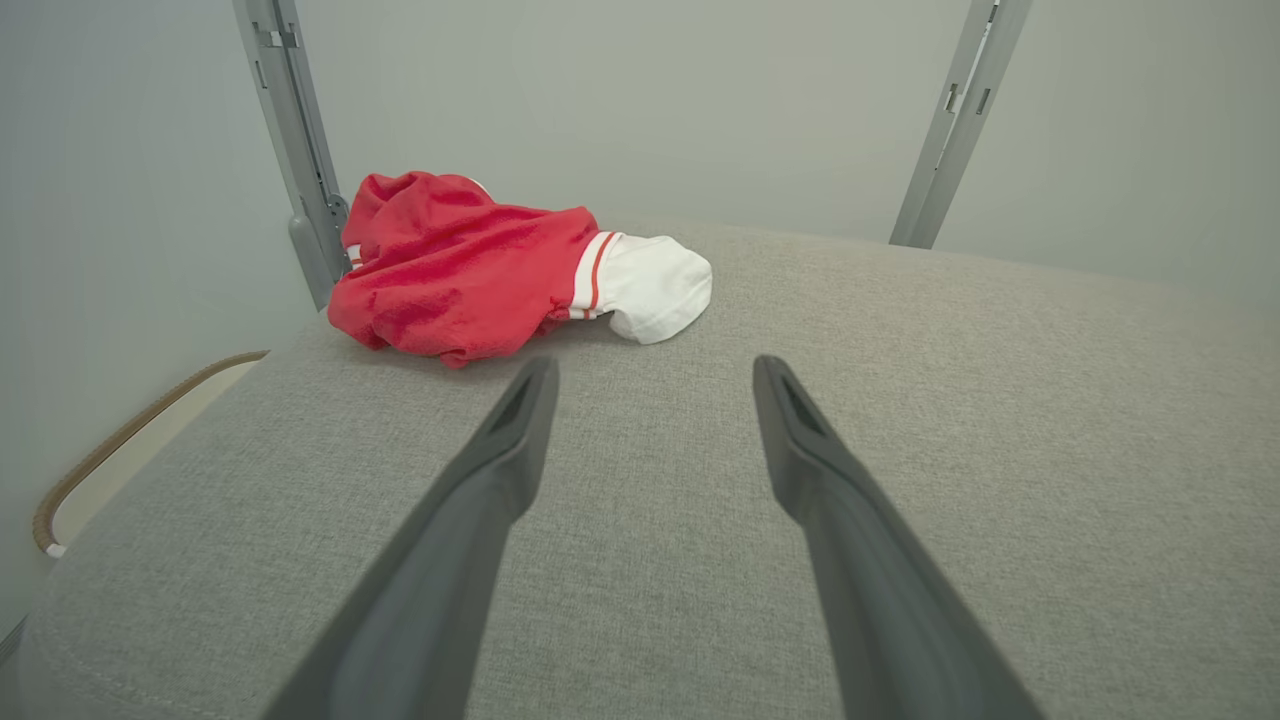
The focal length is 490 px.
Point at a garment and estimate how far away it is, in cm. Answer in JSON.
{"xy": [477, 271], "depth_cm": 29.6}
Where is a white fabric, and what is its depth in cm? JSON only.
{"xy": [642, 281], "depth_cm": 33.0}
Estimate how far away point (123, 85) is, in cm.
46.2
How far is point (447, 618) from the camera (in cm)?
6.1
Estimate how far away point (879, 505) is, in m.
0.069
